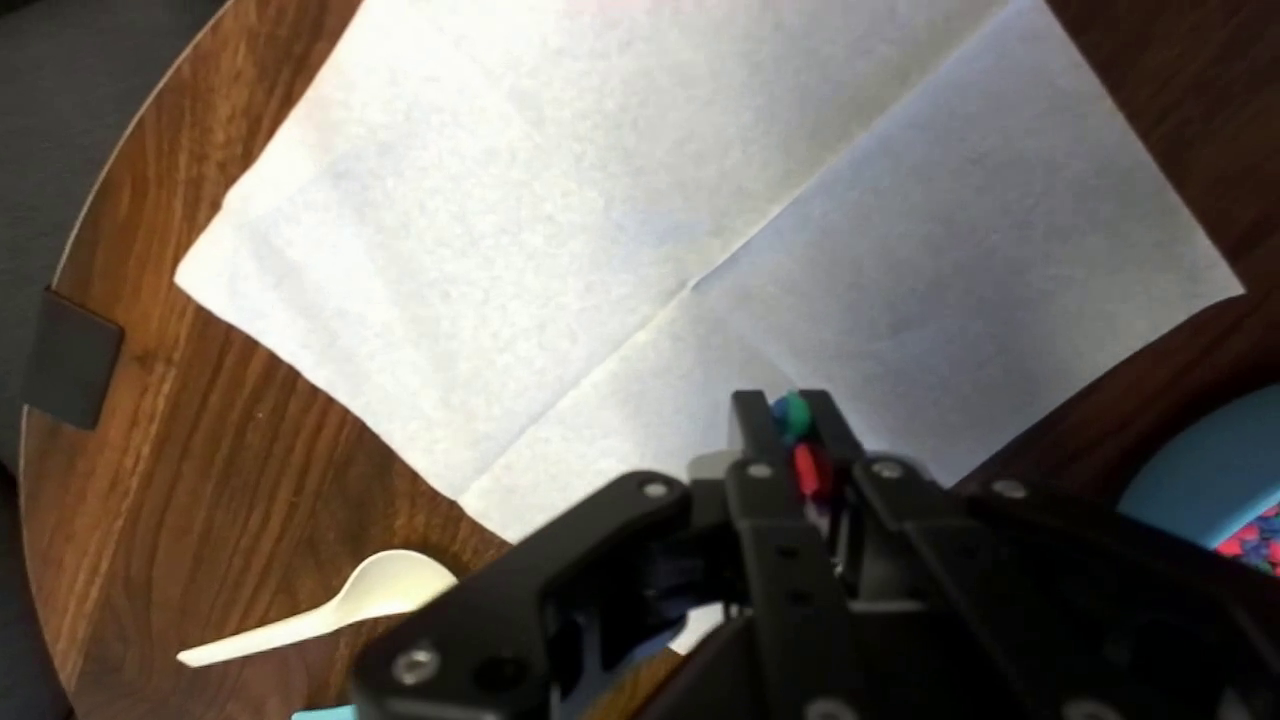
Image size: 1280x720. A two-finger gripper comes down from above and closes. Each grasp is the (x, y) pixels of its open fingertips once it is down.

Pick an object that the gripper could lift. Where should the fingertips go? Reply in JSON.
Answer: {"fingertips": [[309, 574], [376, 629]]}

